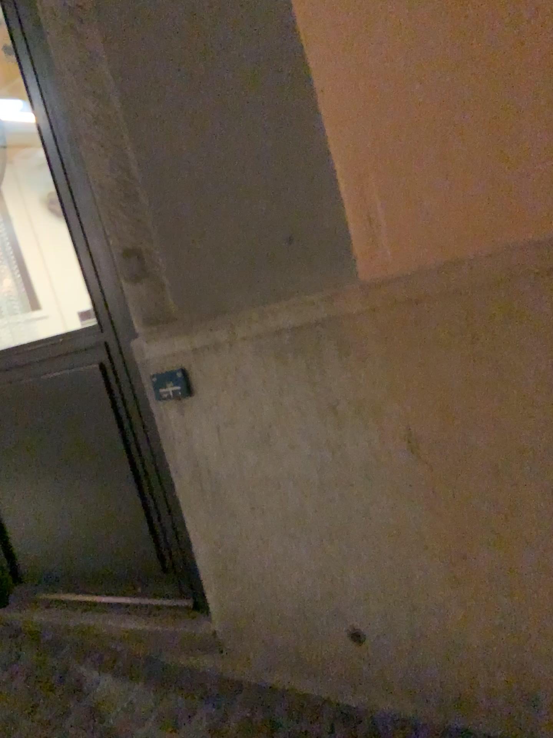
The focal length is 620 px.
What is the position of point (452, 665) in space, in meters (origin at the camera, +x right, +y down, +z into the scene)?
(0.39, 0.67, 1.36)

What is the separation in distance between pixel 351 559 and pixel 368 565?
41 mm

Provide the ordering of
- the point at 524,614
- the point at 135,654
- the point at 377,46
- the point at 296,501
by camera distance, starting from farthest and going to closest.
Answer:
the point at 135,654
the point at 296,501
the point at 524,614
the point at 377,46

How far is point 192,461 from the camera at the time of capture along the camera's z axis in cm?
158

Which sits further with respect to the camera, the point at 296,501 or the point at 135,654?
the point at 135,654

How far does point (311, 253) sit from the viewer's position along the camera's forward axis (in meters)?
1.31

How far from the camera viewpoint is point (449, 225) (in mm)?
1154

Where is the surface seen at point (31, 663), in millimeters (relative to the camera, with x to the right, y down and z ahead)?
(-744, 922, 1888)

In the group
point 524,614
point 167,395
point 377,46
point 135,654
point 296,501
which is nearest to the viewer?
point 377,46

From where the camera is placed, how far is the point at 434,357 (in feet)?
3.97

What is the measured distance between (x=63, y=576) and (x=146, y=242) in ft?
3.90

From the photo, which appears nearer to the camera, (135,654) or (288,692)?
(288,692)

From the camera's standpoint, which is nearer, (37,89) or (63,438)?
(37,89)

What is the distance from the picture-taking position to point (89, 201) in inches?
61.9

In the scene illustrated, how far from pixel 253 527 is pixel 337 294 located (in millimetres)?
629

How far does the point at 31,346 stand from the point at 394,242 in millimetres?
1171

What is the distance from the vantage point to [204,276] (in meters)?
1.45

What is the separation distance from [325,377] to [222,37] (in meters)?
0.74

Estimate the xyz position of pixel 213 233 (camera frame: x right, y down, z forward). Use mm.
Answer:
(-141, -290, 1409)

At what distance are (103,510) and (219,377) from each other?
69 centimetres

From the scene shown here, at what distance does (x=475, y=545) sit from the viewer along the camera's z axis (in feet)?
4.14

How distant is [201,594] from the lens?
5.64 feet

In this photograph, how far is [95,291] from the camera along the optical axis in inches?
65.6
